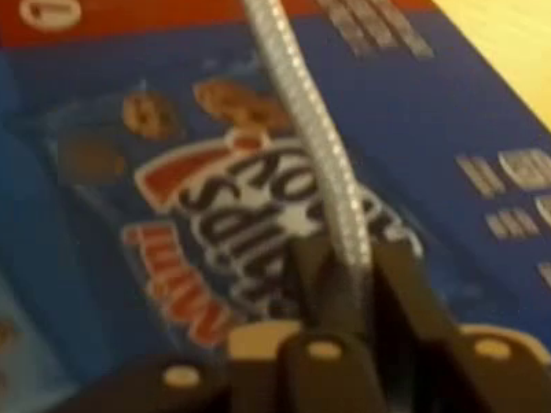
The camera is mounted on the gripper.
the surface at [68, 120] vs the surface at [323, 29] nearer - the surface at [68, 120]
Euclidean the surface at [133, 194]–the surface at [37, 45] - 51 millimetres
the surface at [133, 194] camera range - 196 millimetres
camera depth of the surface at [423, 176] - 212 millimetres
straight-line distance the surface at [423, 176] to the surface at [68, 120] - 75 millimetres
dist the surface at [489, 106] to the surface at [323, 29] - 43 millimetres
